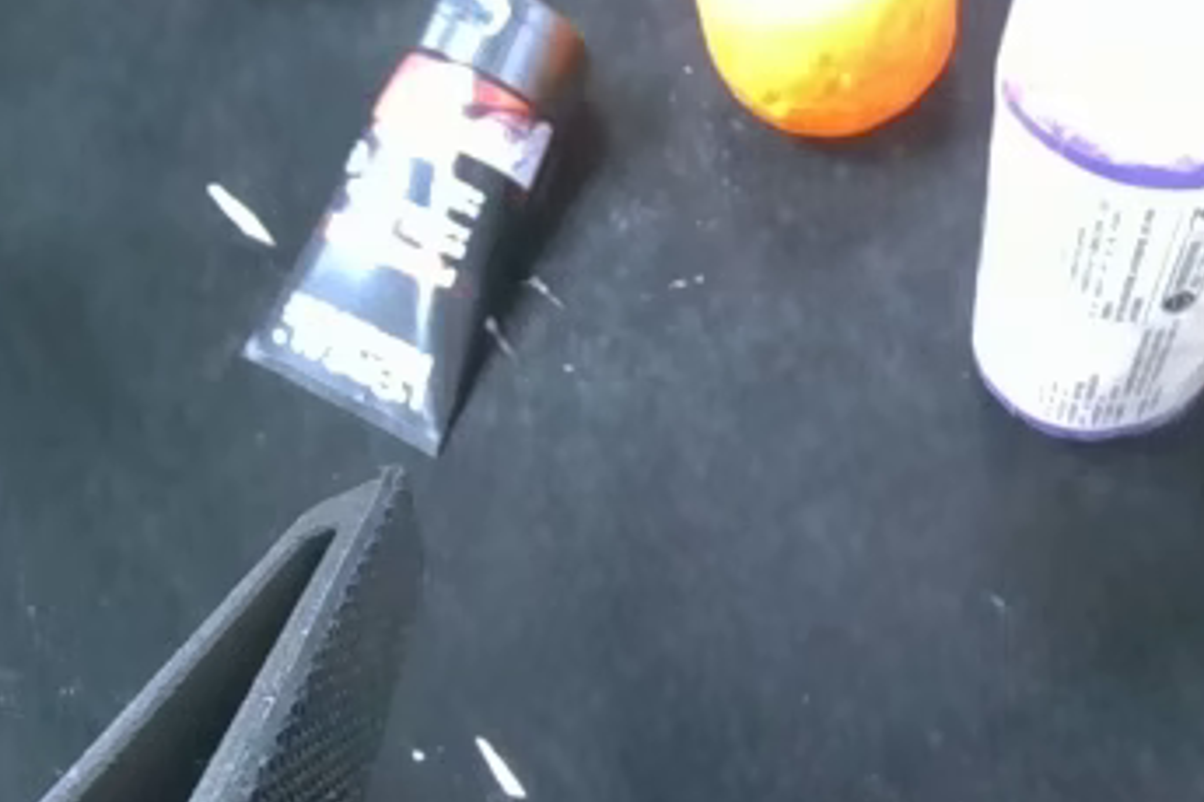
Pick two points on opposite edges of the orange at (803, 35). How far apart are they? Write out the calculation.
Actual size ≈ 6.8 cm
Edge pixels: (705, 35), (953, 35)
Apparent size = 953 - 705 = 248 px
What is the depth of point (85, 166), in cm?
38.7
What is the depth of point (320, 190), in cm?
36.7
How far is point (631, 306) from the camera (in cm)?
33.5
